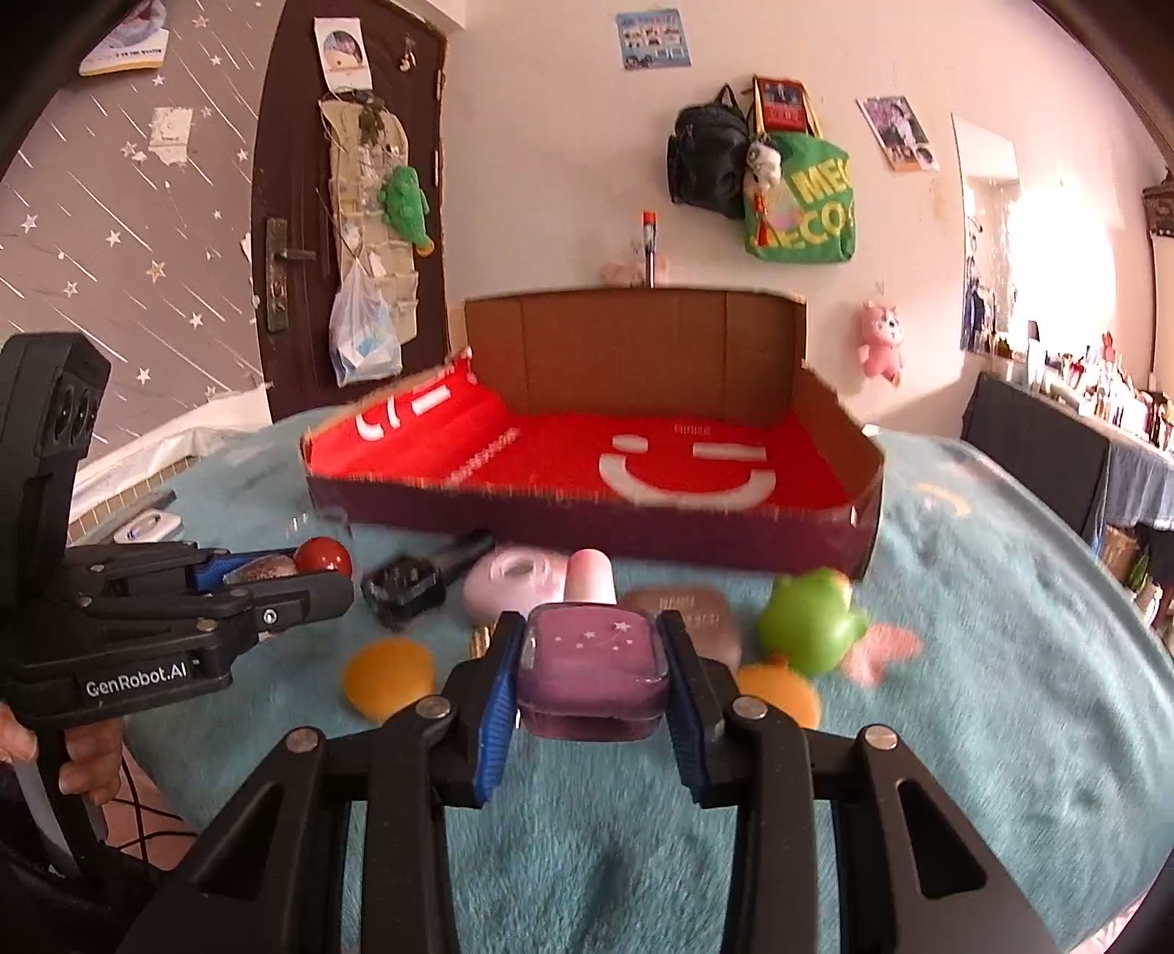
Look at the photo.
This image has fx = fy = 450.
5 cm wide hole, the pink polish bottle at (591, 668) pass or not
Write 1 for yes and 0 for no.
=> 1
What's the camera's distance to the cardboard box at (837, 426)? Report lengths in cm. Digits only.
=> 25.3
How far are the pink polish bottle at (591, 668) and the cardboard box at (837, 426) from each other? Report lengths in cm. Digits only.
=> 24.0
